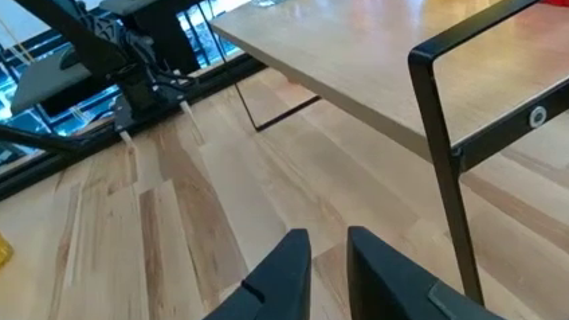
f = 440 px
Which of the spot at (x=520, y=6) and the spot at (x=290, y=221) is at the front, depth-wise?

I'd say the spot at (x=520, y=6).

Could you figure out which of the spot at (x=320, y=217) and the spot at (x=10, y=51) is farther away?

The spot at (x=10, y=51) is more distant.

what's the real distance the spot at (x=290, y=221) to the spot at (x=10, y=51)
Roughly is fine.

They're about 3355 mm apart.

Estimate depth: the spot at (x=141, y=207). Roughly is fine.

503 mm, roughly.

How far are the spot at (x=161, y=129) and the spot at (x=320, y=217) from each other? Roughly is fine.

They're about 410 mm apart.

